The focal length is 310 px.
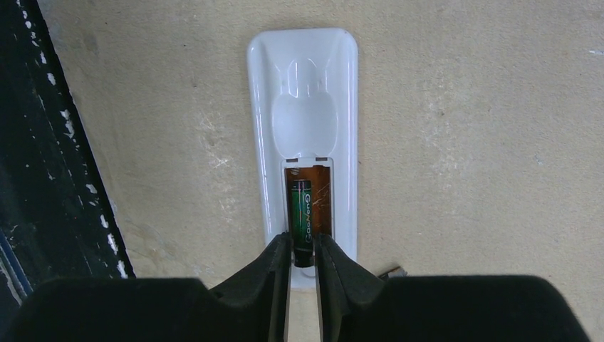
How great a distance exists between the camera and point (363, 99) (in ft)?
0.507

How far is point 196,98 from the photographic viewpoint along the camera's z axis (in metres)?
0.155

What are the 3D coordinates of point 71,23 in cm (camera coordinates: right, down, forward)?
(-11.1, -7.1, 14.3)

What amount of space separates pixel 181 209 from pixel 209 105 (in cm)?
6.3

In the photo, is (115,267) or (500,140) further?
(115,267)

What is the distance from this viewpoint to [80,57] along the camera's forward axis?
0.148 metres

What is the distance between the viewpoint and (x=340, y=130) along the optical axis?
14.0 cm

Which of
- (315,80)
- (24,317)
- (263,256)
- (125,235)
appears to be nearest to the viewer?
(24,317)

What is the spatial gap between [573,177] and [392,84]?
115mm

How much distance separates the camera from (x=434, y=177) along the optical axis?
6.65 inches

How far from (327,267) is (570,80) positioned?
157 mm

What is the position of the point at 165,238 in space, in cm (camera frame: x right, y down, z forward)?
(-8.4, 3.7, 18.2)

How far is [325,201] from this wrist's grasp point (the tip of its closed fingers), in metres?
0.017

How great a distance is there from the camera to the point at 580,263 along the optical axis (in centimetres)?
18.8

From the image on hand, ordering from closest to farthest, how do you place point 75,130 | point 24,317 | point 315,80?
point 24,317 → point 315,80 → point 75,130

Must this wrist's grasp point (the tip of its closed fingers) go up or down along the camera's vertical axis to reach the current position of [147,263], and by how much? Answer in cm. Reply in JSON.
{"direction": "down", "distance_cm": 2.8}

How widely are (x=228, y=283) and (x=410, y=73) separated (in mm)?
127

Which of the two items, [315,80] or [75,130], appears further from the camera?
[75,130]

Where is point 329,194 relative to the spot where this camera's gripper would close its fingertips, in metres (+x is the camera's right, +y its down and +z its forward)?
(0.012, -0.017, 0.002)

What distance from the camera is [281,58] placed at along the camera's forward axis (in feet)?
0.432

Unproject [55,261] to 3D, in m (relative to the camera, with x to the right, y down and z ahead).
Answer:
(-0.151, 0.051, 0.183)

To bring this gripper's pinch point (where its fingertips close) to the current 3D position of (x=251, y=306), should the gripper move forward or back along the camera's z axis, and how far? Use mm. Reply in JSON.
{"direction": "back", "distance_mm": 103}

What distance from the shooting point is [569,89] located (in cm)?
15.3

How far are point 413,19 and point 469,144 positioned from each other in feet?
0.229

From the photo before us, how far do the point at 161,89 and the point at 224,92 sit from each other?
0.103 ft

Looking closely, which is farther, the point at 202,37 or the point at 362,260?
the point at 362,260

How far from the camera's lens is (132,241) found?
18.2 centimetres
